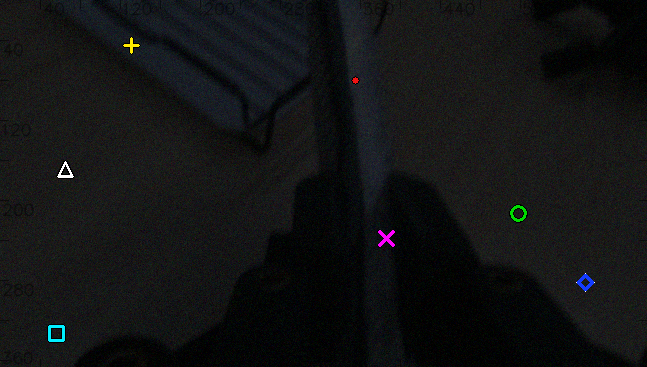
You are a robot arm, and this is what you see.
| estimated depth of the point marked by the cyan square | 185 millimetres |
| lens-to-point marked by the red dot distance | 118 millimetres |
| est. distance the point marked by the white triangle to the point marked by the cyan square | 89 millimetres |
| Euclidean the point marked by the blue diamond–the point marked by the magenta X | 226 millimetres |
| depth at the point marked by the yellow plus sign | 270 millimetres |
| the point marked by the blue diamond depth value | 261 millimetres |
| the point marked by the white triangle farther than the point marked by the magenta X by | 139 millimetres |
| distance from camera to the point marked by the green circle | 283 millimetres |
